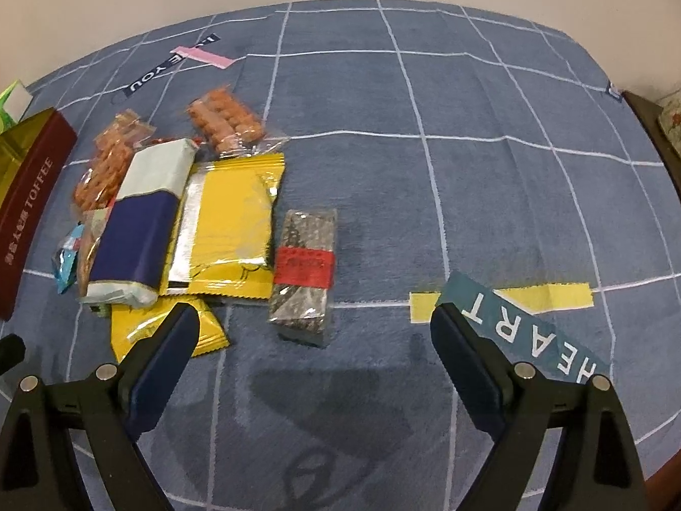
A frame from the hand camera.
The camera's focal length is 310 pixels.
Judging by the image, how wide do you think the red label near <305, 267> is? (Unit: cm) Just the number. 1.8
Quick one: the blue checked cloth or the red label near <305, 267>, which is farther out from the camera? blue checked cloth
The red label near <305, 267> — how long is it? (Unit: cm) Just the number. 2.7
